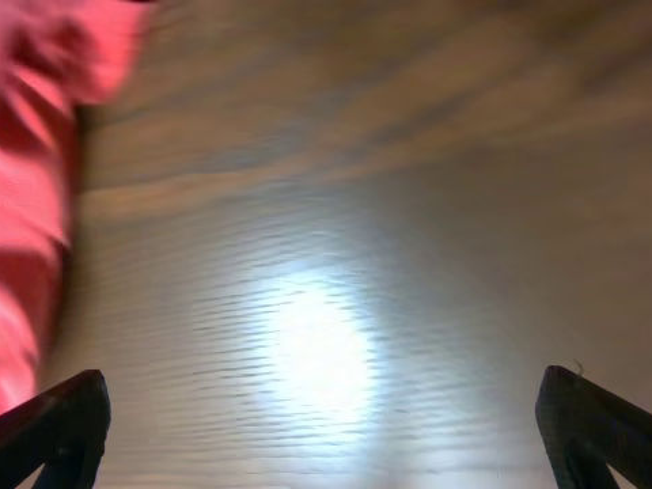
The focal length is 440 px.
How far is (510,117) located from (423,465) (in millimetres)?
180

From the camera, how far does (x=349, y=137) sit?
18.5 cm

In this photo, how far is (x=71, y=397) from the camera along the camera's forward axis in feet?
0.27

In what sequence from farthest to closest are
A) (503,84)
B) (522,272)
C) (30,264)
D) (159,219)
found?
1. (30,264)
2. (159,219)
3. (522,272)
4. (503,84)

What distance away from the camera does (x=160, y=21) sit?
18.2 cm

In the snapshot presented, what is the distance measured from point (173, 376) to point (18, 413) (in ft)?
0.59

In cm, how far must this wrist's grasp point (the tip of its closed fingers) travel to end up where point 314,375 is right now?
13.7

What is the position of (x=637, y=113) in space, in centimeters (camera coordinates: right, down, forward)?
(11.7, -4.9, 16.6)

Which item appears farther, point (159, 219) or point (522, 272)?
point (159, 219)

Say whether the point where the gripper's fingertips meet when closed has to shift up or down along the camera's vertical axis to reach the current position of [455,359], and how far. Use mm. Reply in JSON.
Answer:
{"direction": "down", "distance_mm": 21}

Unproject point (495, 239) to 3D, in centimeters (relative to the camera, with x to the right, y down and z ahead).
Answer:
(7.3, -0.2, 19.0)

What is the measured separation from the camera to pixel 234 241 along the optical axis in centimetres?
21.0

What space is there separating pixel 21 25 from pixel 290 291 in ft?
0.56

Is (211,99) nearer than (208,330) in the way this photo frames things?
Yes

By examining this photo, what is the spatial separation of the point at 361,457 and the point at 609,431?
18.9 centimetres

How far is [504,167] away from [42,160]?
214 millimetres

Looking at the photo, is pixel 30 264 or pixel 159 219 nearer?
pixel 159 219

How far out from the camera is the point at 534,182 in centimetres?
17.9

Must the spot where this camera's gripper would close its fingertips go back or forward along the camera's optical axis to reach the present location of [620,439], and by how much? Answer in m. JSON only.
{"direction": "back", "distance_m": 0.024}

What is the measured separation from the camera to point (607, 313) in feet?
0.63

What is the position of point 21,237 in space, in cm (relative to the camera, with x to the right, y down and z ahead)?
(-16.1, -0.4, 22.9)

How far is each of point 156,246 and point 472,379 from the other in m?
0.17

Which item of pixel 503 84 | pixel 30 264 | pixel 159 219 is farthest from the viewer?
pixel 30 264

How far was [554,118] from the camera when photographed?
0.17 m

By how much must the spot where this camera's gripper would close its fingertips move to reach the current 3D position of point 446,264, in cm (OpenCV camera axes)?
(5.5, -2.6, 10.2)

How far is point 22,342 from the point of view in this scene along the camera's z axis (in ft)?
0.82

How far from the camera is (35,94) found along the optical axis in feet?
0.66
